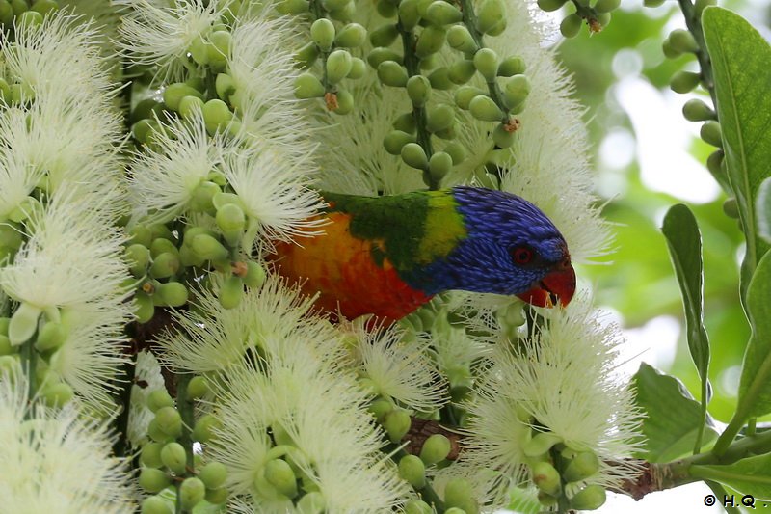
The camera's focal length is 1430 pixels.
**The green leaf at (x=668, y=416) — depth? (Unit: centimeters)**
61.3

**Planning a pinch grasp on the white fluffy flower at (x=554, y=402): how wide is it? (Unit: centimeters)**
7.3

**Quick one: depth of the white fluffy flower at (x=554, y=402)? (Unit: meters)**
0.500

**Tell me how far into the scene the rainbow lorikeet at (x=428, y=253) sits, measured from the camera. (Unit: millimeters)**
560

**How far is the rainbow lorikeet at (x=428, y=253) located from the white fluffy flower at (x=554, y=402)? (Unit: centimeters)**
9.0

